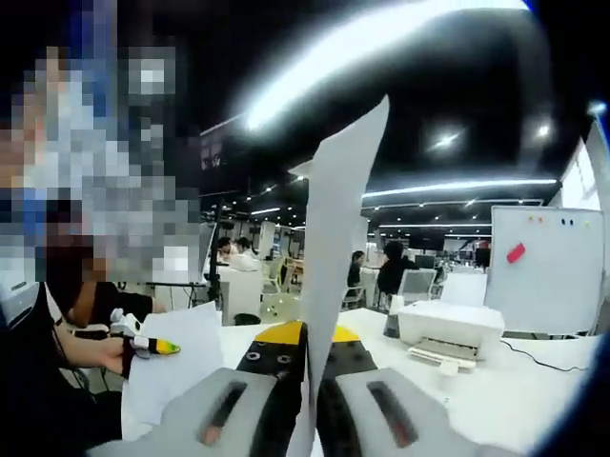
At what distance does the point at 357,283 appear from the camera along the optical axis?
120.74 inches

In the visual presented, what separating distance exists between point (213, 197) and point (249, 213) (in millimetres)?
4568

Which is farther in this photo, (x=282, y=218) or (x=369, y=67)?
(x=282, y=218)

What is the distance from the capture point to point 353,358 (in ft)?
0.242

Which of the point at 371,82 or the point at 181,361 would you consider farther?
the point at 371,82

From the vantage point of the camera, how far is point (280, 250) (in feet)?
17.333

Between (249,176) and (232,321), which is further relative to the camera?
(232,321)

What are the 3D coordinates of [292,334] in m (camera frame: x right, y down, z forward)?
(-0.007, 0.053, 0.093)

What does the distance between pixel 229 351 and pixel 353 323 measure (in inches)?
23.43

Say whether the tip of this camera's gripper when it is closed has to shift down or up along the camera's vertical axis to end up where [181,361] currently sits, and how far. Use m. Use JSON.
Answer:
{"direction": "down", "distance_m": 0.199}

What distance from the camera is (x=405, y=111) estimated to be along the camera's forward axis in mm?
1908

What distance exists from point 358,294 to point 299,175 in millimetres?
2423

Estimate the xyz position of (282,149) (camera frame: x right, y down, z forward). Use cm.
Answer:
(-39.6, -138.2, 316.8)

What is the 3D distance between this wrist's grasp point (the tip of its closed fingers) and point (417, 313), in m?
0.634

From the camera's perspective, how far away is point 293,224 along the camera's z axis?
5.426 meters

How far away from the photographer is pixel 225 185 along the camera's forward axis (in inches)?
30.50

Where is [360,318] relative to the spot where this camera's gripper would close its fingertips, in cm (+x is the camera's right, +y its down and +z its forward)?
(26.8, 39.3, 80.5)

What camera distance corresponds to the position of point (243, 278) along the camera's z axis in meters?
2.006

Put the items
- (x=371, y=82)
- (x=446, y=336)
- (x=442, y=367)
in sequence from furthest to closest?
(x=371, y=82)
(x=446, y=336)
(x=442, y=367)

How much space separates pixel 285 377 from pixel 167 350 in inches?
14.42

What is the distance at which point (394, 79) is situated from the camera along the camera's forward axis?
4.866 feet

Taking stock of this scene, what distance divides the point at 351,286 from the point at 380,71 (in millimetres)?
2914

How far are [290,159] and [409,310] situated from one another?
3.343 m

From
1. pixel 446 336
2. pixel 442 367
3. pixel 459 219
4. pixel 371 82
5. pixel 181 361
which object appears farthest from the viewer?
pixel 459 219

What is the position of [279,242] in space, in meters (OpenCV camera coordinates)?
(-0.702, 0.302, 5.308)

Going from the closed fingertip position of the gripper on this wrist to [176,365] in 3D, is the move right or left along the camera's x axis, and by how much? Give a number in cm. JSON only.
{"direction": "left", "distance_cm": 25.9}

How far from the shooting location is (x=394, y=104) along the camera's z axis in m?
1.844
